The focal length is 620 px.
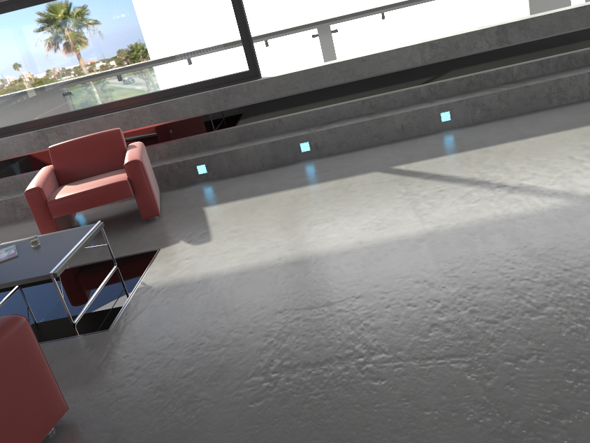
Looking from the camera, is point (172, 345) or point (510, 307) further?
point (172, 345)

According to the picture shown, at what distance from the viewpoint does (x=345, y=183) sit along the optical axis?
6140mm

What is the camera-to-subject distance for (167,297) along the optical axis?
15.2ft

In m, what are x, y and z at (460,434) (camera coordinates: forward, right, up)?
(2.59, 0.70, -0.91)

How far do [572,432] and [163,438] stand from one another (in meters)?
1.89

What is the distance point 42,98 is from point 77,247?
12.2 feet

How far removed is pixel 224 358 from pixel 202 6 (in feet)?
16.4

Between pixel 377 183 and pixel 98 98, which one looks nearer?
pixel 377 183

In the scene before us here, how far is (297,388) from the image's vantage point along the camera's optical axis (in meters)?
3.18

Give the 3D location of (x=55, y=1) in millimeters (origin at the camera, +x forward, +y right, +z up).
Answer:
(7395, -2797, 2566)

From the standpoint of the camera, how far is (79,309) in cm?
480

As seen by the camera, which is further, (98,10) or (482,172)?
(98,10)

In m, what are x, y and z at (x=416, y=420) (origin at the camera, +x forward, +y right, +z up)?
(2.74, 0.54, -0.89)

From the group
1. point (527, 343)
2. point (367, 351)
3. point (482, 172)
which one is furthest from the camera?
point (482, 172)

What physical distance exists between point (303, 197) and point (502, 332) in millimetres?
3130

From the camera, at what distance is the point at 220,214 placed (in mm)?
6167

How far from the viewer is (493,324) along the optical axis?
3.28 metres

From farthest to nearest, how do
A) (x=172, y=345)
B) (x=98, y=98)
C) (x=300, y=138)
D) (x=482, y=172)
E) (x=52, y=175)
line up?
1. (x=98, y=98)
2. (x=300, y=138)
3. (x=52, y=175)
4. (x=482, y=172)
5. (x=172, y=345)

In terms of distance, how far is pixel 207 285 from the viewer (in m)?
4.65

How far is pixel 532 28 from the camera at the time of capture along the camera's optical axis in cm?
704

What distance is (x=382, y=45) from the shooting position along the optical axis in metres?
9.55

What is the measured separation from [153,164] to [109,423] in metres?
4.70

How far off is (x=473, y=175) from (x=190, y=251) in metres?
2.59
